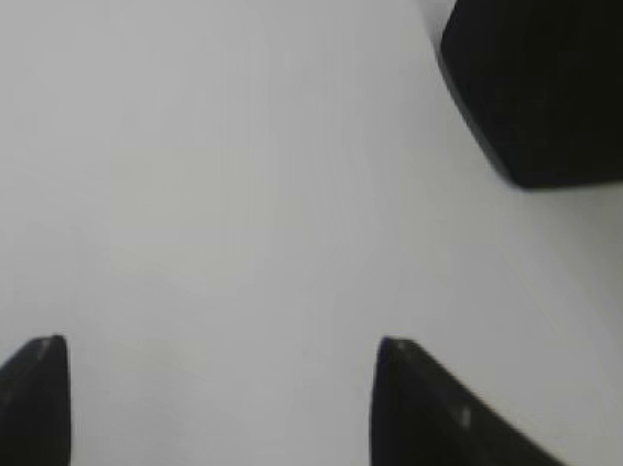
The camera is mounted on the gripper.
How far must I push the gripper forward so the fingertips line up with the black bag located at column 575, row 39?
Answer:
26.4 centimetres
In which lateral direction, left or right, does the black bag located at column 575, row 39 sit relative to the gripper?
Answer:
right
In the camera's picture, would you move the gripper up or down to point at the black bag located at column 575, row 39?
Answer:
up
